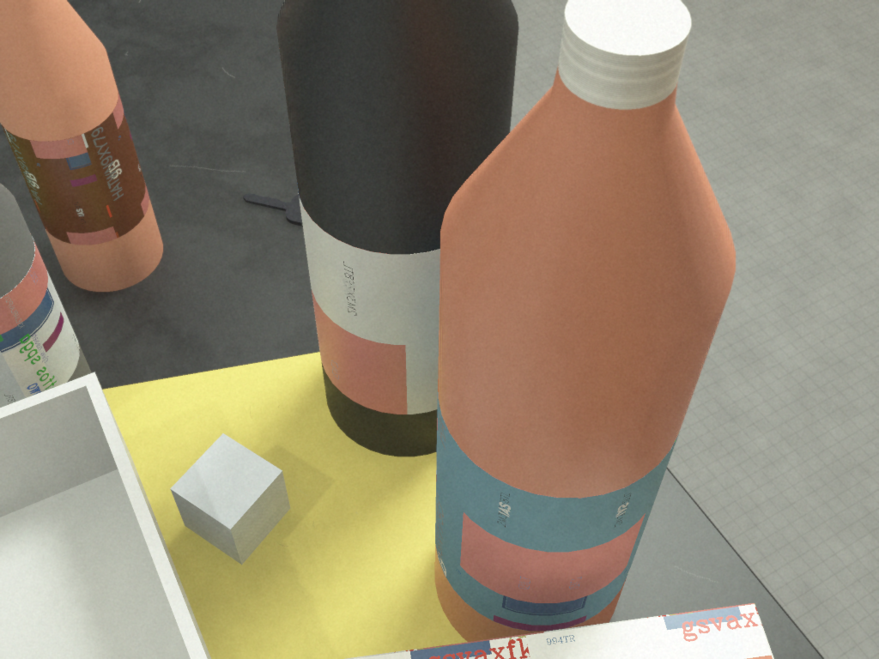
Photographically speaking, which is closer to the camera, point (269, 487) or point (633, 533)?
point (633, 533)

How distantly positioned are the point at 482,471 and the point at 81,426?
0.23m

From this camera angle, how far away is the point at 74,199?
53.7cm

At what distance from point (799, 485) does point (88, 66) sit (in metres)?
1.23

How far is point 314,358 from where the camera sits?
568 millimetres

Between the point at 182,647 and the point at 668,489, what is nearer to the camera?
the point at 182,647

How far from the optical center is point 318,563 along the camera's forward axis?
492 mm

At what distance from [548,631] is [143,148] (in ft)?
1.44

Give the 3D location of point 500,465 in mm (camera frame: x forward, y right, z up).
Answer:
(338, 20, -45)

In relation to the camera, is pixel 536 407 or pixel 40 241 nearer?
pixel 536 407

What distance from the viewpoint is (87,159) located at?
521mm

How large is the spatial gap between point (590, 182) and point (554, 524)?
14.2cm

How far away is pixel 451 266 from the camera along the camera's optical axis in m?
0.30

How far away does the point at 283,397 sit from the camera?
21.70 inches

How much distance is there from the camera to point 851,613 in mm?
1339

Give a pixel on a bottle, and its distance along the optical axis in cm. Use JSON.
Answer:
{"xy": [572, 329], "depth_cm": 27.7}

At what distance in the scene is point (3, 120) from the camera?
50.6 cm

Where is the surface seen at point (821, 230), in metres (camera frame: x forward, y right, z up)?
(1.765, 0.657, 0.171)
